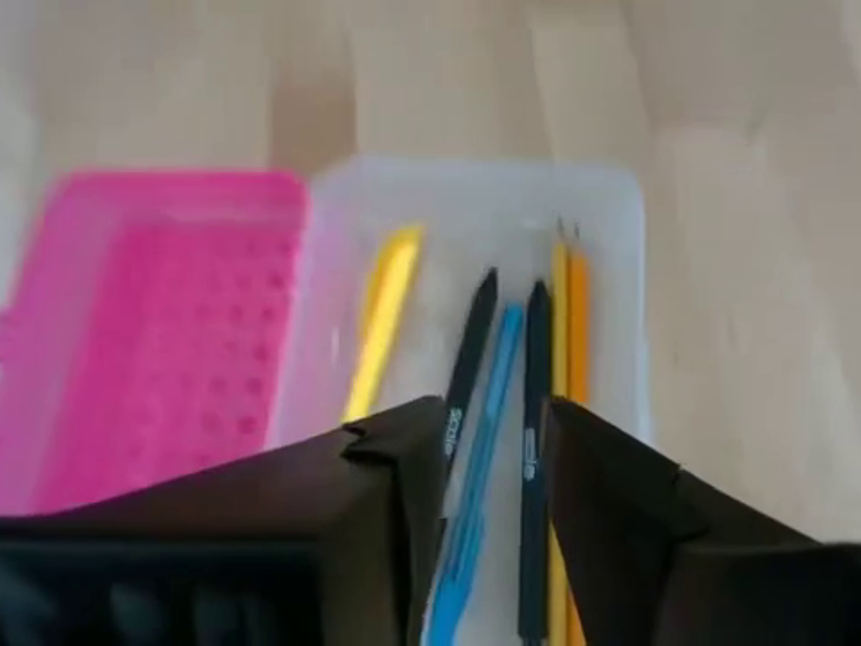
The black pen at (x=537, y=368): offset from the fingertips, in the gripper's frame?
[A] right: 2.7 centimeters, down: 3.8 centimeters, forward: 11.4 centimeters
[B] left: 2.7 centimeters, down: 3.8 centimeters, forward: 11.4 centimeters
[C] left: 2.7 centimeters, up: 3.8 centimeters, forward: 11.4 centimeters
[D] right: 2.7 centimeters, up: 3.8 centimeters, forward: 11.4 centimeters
[A]
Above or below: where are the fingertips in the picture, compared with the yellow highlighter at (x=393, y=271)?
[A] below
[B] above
[A]
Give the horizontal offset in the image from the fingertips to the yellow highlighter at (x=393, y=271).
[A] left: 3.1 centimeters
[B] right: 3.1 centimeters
[A]
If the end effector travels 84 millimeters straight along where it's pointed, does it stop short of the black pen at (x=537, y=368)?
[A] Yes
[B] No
[A]
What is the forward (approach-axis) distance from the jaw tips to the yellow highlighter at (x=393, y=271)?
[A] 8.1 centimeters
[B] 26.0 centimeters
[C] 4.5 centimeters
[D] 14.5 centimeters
[D]
